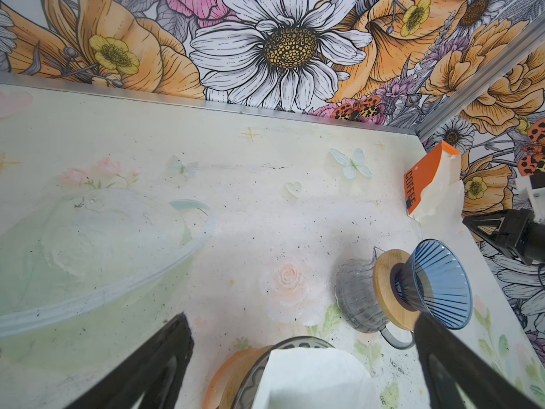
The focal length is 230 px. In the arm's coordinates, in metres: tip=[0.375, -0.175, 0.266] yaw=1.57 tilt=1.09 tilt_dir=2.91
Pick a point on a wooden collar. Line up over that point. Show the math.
Wooden collar: pixel (388, 283)
Going straight down, the gripper lands at: (219, 349)
Error right in the image ≈ 0.191 m
Error up in the image ≈ 0.067 m
Image right, in the arm's axes = (cos(yaw), sin(yaw)) = (cos(1.57), sin(1.57)) = (0.001, 1.000)
Image up, in the arm's axes = (-sin(yaw), cos(yaw)) = (-1.000, 0.001)
Move = error right × image right + error up × image up = 0.191 × (0.001, 1.000) + 0.067 × (-1.000, 0.001) = (-0.067, 0.191) m
Target = tip + move = (0.375, -0.175) + (-0.067, 0.191) = (0.308, 0.016) m
Distance to move = √((-0.067)² + 0.191²) = 0.202 m
Lined up to begin with (within 0.02 m)? 0.202 ≥ 0.02, so no
